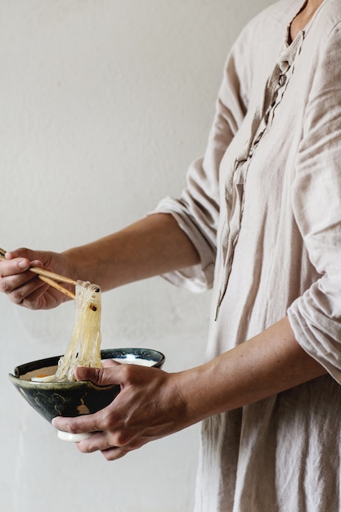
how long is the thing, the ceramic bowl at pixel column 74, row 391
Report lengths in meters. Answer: 0.167
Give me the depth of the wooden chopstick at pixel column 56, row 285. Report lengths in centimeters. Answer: 118.4
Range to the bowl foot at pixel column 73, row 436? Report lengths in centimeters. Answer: 109.0
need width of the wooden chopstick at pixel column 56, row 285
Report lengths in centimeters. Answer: 0.8
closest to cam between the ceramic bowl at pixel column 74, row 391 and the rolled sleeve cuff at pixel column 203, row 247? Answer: ceramic bowl
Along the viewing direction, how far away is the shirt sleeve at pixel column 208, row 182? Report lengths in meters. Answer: 1.360
